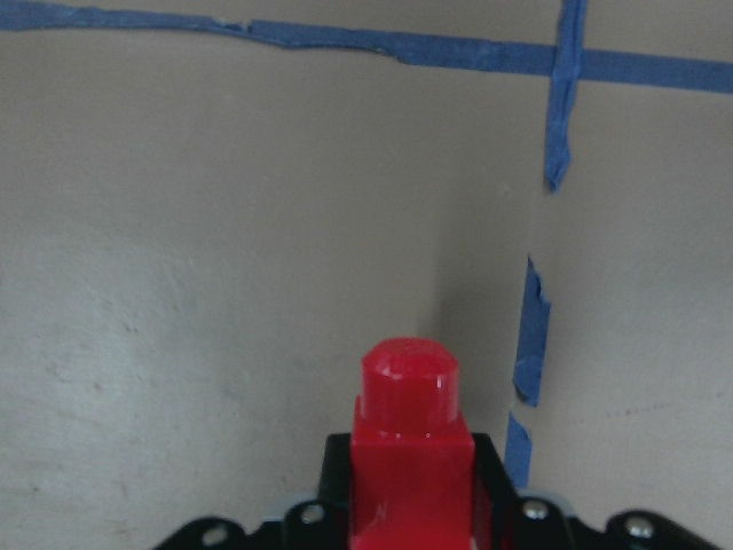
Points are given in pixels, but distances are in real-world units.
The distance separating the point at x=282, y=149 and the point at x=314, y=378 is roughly 8 cm.
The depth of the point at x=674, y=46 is 18 cm.
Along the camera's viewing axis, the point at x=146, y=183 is 19 cm out.
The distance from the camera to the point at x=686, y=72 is 18 cm.
